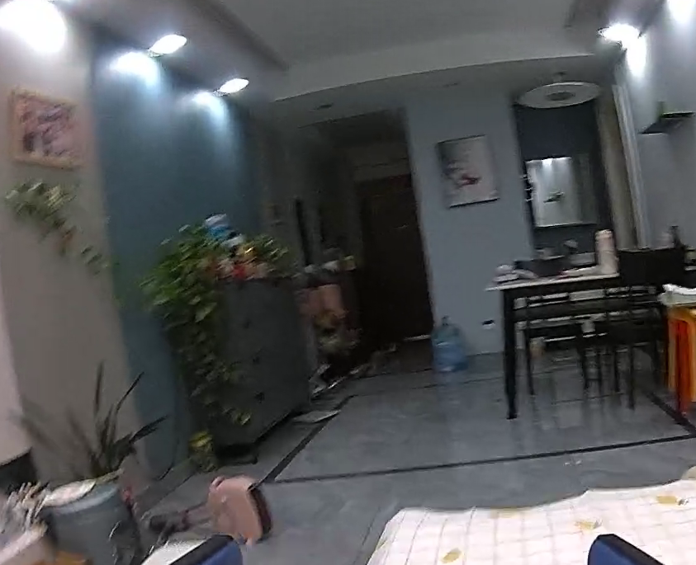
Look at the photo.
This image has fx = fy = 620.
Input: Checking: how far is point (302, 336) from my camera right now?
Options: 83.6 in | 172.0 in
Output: 172.0 in
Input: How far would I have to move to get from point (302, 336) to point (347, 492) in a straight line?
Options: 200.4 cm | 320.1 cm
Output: 200.4 cm
